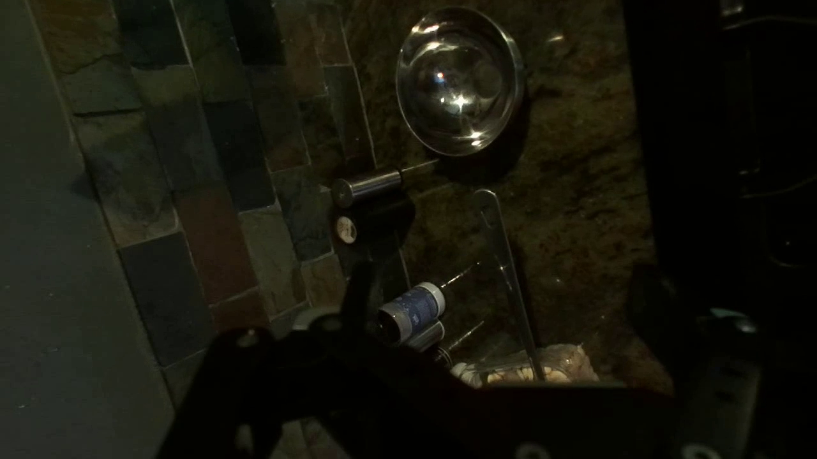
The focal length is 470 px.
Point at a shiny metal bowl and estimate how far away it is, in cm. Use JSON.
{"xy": [461, 77], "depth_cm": 42.3}
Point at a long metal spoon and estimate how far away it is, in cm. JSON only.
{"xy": [486, 203], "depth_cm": 36.6}
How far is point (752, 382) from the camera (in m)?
0.087
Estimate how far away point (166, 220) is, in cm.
37.5
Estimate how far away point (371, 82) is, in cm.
52.8
